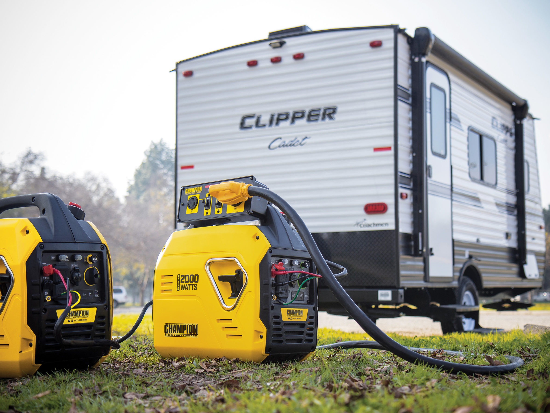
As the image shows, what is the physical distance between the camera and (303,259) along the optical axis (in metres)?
4.10

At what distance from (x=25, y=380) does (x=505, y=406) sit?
112 inches

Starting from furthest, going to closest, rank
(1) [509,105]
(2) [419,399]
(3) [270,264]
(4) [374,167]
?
(1) [509,105] > (4) [374,167] > (3) [270,264] > (2) [419,399]

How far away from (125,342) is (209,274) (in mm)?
1915

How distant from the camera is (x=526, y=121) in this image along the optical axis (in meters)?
9.89

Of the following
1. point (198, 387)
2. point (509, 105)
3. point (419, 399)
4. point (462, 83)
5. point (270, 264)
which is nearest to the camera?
point (419, 399)

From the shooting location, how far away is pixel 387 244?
5869mm

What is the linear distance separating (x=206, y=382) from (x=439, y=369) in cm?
148

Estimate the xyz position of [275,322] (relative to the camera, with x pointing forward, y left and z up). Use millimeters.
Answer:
(3815, -3, -837)

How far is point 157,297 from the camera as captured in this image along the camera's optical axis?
14.1 ft

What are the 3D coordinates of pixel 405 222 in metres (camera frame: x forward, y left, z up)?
(6.12, -1.52, -0.19)

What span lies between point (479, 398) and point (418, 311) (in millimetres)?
4634

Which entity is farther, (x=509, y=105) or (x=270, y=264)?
(x=509, y=105)

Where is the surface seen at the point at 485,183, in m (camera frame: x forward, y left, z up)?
(8.32, -3.33, 0.37)

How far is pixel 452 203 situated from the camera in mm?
7078

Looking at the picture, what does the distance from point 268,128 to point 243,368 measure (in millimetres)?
3595

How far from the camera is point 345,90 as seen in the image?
20.6 feet

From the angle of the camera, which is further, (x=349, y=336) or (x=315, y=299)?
(x=349, y=336)

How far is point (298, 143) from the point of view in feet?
21.1

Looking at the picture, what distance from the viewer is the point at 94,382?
10.8 feet

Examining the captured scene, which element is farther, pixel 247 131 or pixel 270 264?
pixel 247 131

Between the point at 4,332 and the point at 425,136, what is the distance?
4.93 m

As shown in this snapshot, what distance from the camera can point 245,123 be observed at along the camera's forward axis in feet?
22.1
